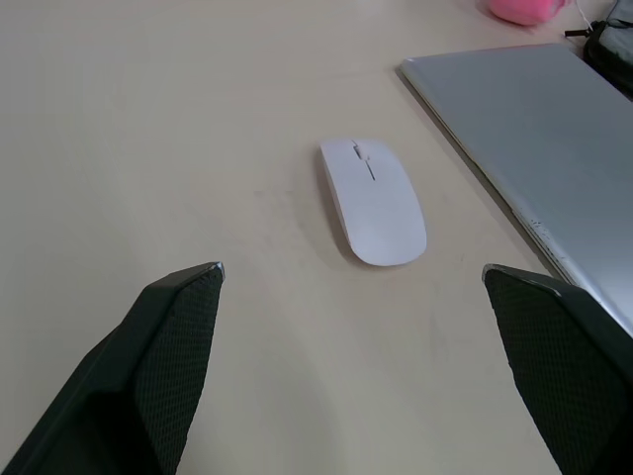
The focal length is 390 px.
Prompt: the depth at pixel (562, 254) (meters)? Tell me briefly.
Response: The estimated depth of pixel (562, 254) from the camera is 0.25 meters.

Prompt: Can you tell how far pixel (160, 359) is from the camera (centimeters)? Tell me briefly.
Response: The distance between the lens and pixel (160, 359) is 6 centimeters.

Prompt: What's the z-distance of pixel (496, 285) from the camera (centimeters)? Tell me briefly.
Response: The range from the camera to pixel (496, 285) is 10 centimeters.

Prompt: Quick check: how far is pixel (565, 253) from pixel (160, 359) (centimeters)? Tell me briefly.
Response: Pixel (565, 253) and pixel (160, 359) are 27 centimeters apart.

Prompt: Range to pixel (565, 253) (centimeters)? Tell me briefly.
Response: Looking through the camera, pixel (565, 253) is about 25 centimeters away.

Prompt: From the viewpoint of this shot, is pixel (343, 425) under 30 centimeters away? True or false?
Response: True

